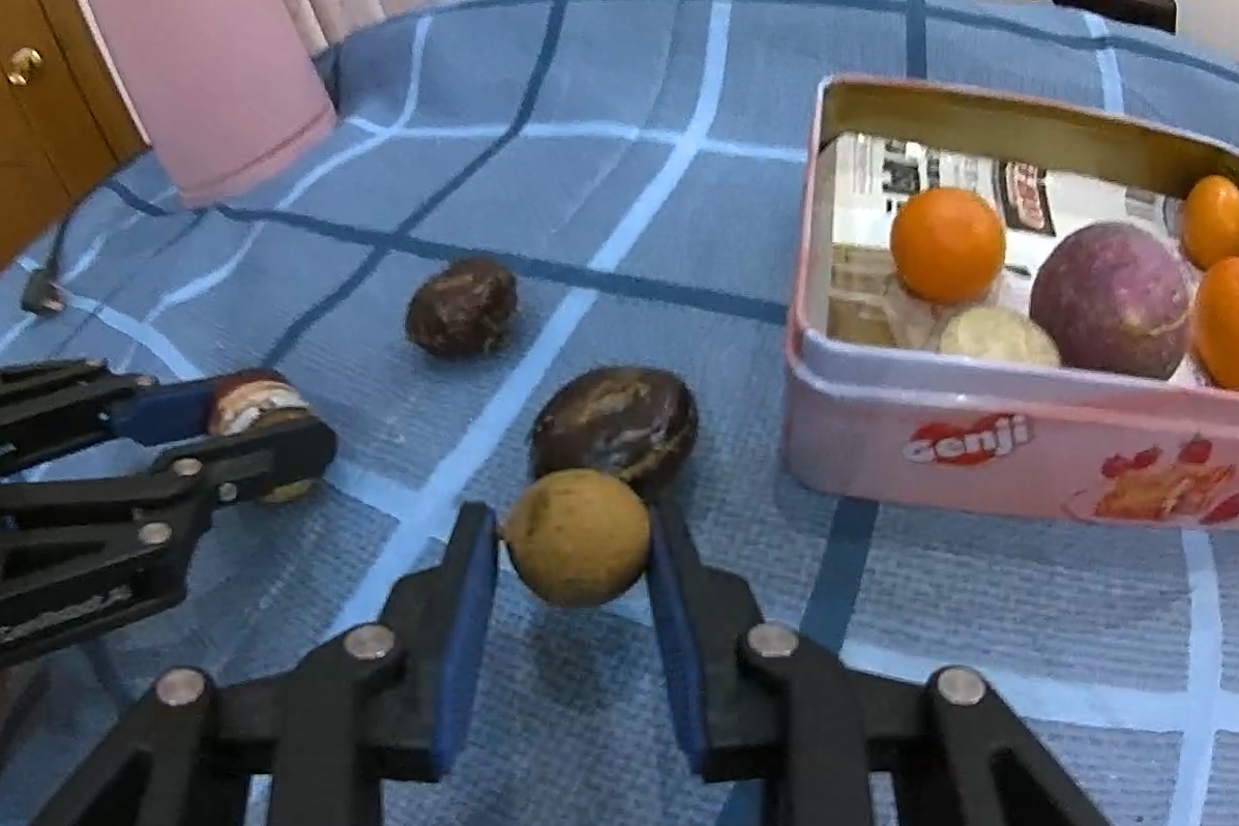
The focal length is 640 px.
Question: Which way should a virtual pan shift the view, right or left, so that the pink tin @ (1070, 450) drifts toward the centre?
Answer: right

Question: If this image were split down the middle into two tiles, which tile would lack the part of the pink tin @ (1070, 450), right or left?
Answer: left

